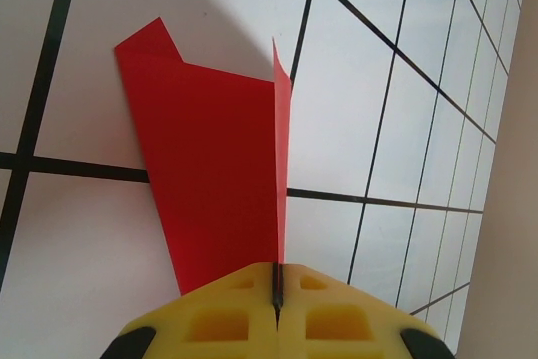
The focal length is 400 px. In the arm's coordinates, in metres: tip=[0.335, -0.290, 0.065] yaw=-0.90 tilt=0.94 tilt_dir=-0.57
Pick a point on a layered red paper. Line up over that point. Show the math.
Layered red paper: at (212, 127)
Where the gripper would land: (141, 225)
Error right in the image: about 0.022 m
Error up in the image: about 0.031 m
Image right, in the arm's axes = (cos(yaw), sin(yaw)) = (cos(-0.90), sin(-0.90)) = (0.622, -0.783)
Image up, in the arm's axes = (-sin(yaw), cos(yaw)) = (0.783, 0.622)
Move = error right * image right + error up * image up = 0.022 * (0.622, -0.783) + 0.031 * (0.783, 0.622) = (0.038, 0.002) m
Target = tip + move = (0.335, -0.290) + (0.038, 0.002) = (0.373, -0.288) m
Distance to move = sqrt(0.038^2 + 0.002^2) = 0.038 m
Lined up already (within 0.02 m)? 0.038 >= 0.02, so no
